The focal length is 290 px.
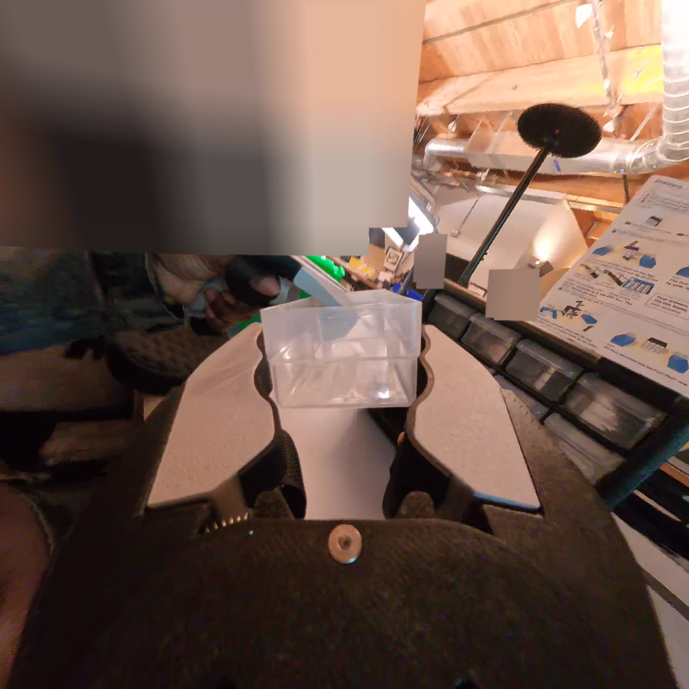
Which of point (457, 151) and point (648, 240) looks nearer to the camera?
point (648, 240)

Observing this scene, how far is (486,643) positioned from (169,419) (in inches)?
3.13

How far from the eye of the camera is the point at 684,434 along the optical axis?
8.01 inches

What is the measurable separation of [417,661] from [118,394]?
16.55 inches

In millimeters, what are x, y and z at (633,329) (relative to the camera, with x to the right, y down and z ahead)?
(503, -25, 504)

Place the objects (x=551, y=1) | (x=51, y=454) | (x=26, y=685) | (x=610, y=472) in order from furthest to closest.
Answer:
(x=551, y=1) > (x=51, y=454) > (x=610, y=472) > (x=26, y=685)

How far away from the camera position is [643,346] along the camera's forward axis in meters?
0.488

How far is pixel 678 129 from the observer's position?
6.645 ft

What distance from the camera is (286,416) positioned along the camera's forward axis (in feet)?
1.076

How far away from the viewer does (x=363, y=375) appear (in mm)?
118

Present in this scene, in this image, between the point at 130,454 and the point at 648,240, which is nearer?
the point at 130,454

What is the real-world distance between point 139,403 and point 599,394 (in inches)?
15.60

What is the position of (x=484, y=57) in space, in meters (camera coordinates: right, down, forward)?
(1.611, -3.310, 3.331)

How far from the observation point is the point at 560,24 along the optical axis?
258.7 cm

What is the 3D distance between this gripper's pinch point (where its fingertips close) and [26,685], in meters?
0.126

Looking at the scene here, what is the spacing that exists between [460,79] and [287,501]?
17.247ft

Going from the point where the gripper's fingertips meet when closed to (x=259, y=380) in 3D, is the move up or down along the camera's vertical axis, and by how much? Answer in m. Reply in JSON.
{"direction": "down", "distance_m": 0.020}

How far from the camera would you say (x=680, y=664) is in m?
0.284

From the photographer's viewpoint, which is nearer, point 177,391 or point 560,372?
point 177,391

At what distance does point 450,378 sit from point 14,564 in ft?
0.740

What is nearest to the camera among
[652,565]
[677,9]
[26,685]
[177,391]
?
[26,685]

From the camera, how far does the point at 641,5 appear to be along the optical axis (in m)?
2.183

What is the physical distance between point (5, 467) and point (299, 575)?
0.896 ft

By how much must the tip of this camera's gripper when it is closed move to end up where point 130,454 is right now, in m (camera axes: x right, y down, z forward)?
(-0.051, 0.034, -0.076)

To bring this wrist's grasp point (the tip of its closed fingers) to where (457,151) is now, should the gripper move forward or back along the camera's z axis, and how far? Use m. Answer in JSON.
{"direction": "forward", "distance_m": 3.757}

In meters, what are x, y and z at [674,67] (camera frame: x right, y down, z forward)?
(1.903, -1.600, 1.669)

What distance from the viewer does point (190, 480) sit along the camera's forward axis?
63 mm
